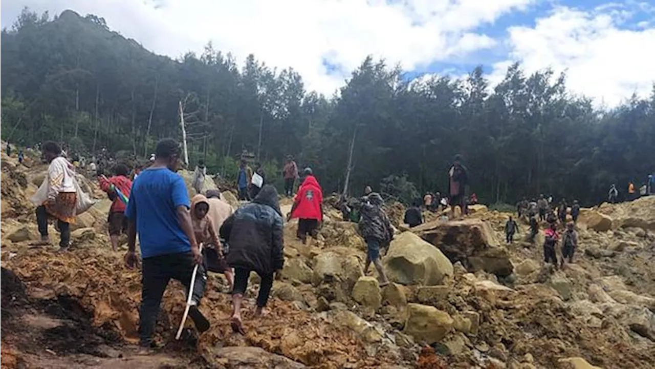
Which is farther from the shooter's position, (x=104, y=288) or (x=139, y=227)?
(x=104, y=288)

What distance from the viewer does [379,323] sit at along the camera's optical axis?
24.2 feet

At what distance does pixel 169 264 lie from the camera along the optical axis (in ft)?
15.0

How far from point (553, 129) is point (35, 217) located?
3525 centimetres

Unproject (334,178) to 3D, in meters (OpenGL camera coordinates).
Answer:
(0.45, 0.42, -42.22)

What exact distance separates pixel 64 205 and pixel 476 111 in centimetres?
3922

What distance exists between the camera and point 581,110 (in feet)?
147

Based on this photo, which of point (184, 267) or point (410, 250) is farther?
point (410, 250)

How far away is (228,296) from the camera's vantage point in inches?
276

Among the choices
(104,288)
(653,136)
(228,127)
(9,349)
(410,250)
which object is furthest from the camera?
(228,127)

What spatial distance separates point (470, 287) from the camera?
947 cm

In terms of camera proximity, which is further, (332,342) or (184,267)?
(332,342)

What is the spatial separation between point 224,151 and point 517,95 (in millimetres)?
22076

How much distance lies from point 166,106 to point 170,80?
4295 millimetres

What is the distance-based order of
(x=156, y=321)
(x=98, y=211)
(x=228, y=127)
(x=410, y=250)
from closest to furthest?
(x=156, y=321) → (x=410, y=250) → (x=98, y=211) → (x=228, y=127)

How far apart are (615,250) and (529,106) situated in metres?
26.5

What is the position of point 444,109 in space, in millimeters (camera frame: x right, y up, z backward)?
(7867, 5009, -43750)

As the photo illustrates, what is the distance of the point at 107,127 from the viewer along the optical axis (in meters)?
51.8

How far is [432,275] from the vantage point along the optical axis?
9.39 metres

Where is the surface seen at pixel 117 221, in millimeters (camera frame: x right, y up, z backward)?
(-2637, -466, -8164)

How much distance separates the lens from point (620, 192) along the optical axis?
36.0 metres

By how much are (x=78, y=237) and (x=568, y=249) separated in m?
11.7

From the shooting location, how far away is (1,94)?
5600cm
